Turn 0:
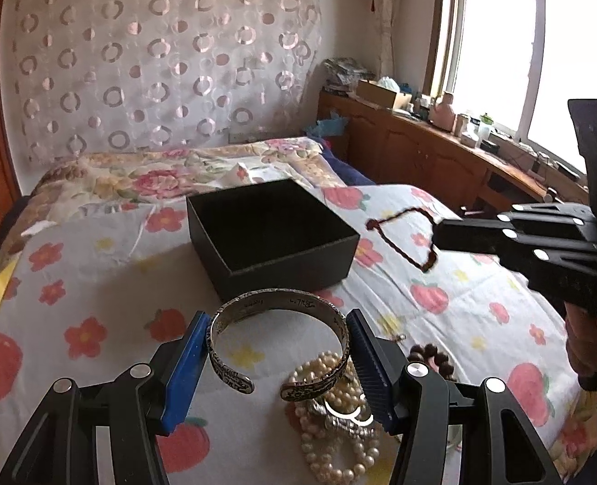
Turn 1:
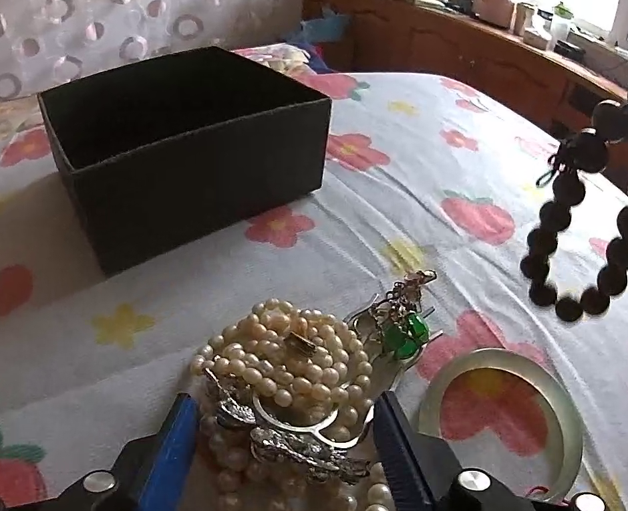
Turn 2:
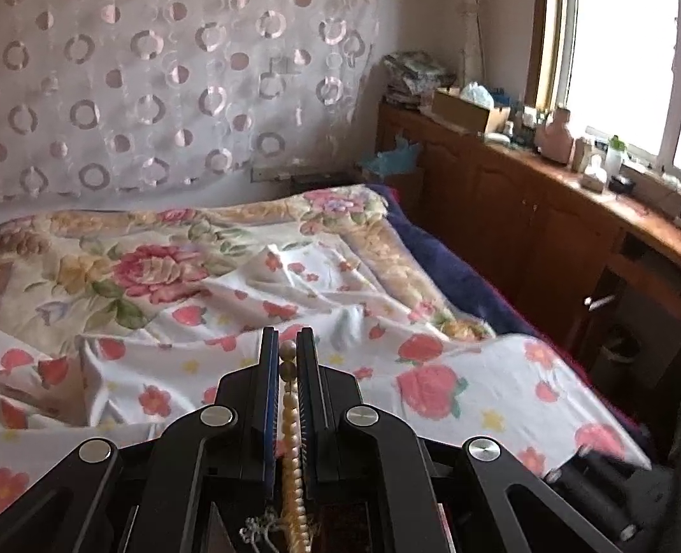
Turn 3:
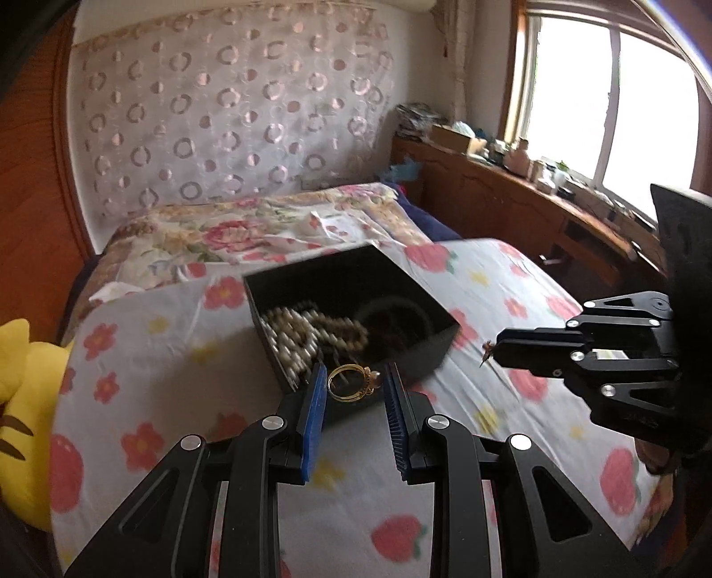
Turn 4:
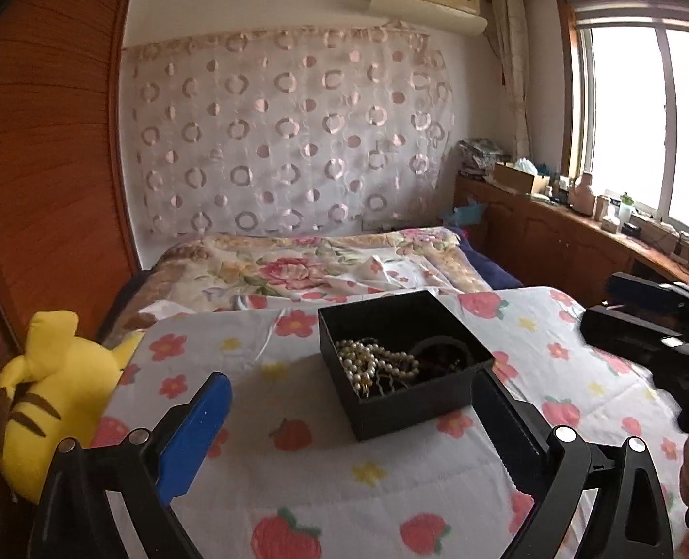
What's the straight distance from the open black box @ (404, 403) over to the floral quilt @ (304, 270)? ~0.95 m
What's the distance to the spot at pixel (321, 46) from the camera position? ~1.53 m
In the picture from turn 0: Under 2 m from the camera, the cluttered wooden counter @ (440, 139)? yes
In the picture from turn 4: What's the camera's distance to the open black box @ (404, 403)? ~0.21 m
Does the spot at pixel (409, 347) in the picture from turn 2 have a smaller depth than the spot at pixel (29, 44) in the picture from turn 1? yes
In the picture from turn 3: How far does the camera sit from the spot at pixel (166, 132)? ~1.20 m
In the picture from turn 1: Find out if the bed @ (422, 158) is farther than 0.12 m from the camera yes
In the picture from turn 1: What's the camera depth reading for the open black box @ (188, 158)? ~0.16 m
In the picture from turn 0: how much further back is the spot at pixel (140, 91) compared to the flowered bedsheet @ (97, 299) ~1.26 m
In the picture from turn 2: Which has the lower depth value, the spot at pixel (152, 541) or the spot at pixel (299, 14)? the spot at pixel (152, 541)
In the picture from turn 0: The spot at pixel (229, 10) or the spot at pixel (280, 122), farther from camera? the spot at pixel (280, 122)
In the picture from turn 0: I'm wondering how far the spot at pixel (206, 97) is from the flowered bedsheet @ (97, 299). ~1.93 m
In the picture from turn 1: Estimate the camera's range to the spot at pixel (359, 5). ~1.67 m
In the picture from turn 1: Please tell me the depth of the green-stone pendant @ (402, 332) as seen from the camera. ~0.15 m
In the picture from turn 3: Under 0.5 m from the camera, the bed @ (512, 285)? yes
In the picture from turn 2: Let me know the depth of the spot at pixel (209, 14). ~1.44 m
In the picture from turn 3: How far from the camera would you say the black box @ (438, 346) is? ~0.19 m
